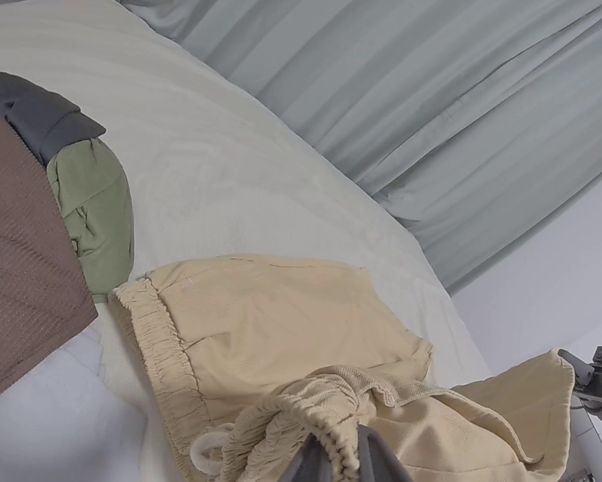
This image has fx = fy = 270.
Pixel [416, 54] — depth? Maybe 38.4 in.
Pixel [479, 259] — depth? Maybe 73.3 in.
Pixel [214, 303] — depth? Maybe 8.3 in.
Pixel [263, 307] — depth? Maybe 9.5 in.
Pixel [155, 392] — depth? Maybe 5.8 in.
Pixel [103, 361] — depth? Maybe 5.9 in.
